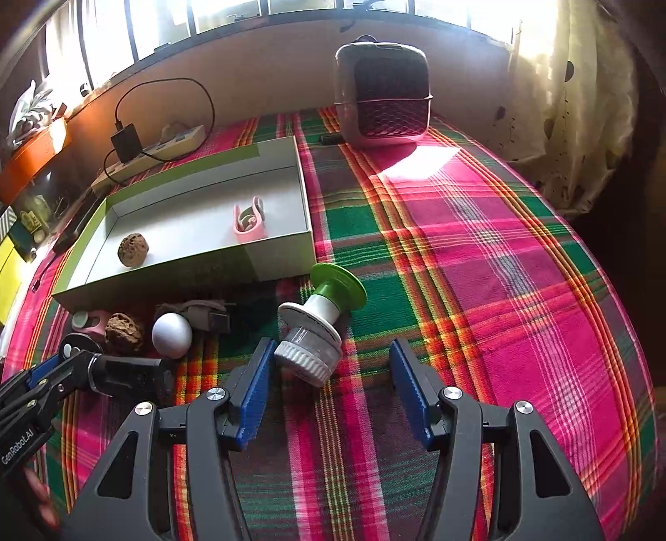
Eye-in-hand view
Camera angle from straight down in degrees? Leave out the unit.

40

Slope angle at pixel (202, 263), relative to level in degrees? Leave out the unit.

89

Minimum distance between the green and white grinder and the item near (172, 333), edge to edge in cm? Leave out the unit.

6

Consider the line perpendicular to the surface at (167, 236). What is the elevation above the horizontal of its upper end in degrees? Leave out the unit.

88

